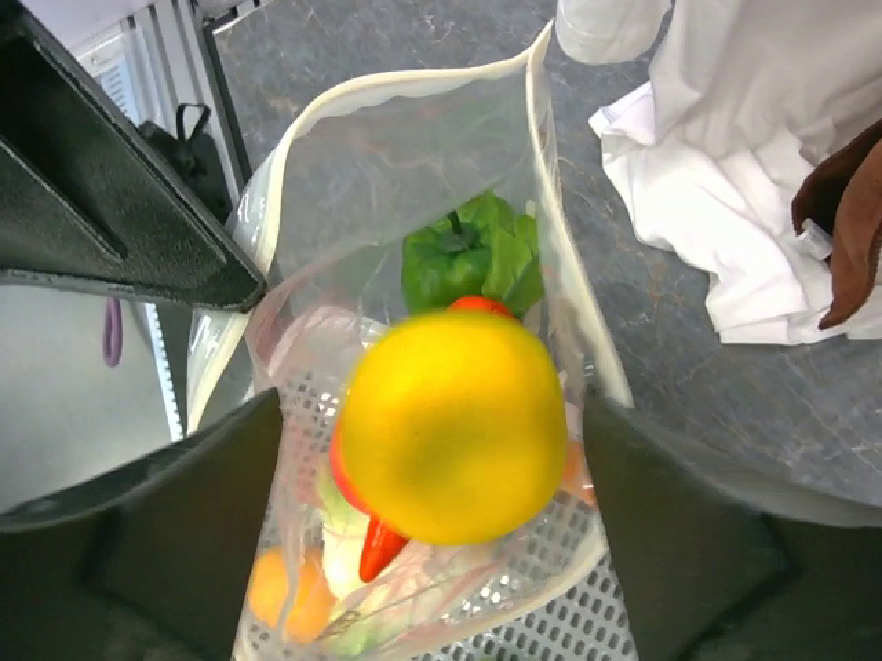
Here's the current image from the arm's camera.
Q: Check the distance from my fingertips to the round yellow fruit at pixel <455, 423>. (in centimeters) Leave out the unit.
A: 0.8
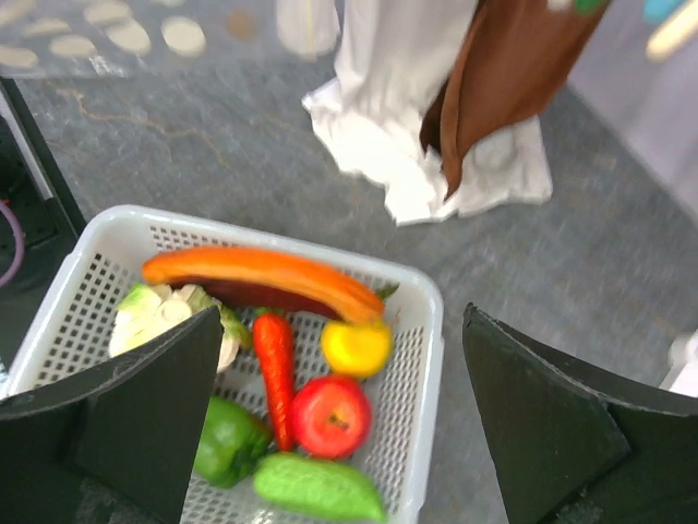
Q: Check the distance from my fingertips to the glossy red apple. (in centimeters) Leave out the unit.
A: 27.1
